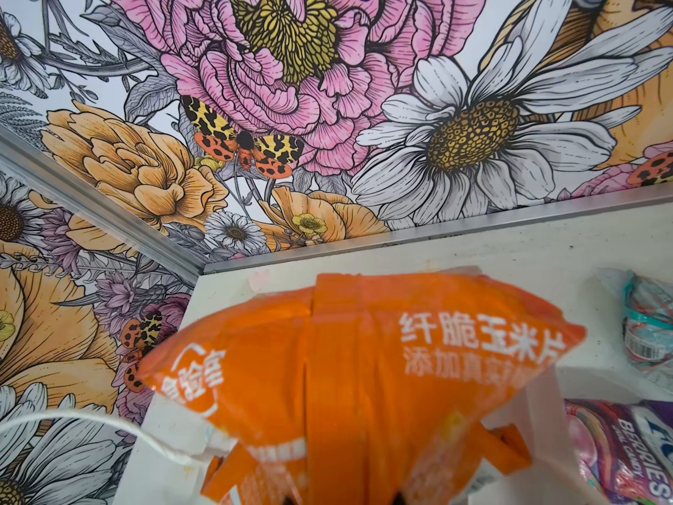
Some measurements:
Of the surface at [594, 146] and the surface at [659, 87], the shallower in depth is the surface at [659, 87].
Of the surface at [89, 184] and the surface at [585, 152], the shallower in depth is the surface at [585, 152].
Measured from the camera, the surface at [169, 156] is 44.2 cm away.
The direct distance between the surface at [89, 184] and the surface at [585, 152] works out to 75.9 cm.
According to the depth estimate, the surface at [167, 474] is 43.7 cm from the camera.
